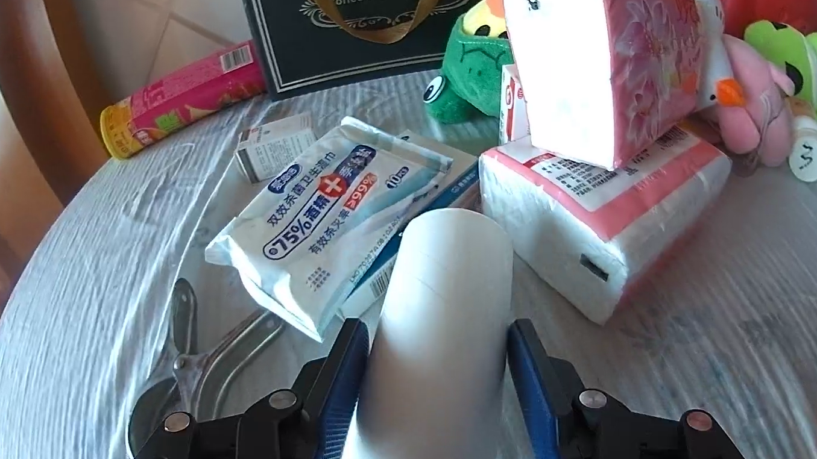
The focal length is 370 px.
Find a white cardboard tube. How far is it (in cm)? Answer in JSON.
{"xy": [421, 443], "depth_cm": 8.3}
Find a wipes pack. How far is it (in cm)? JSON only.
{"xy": [313, 231], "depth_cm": 16.3}
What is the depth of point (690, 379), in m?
0.131
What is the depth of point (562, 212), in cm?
14.0
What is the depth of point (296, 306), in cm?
14.2
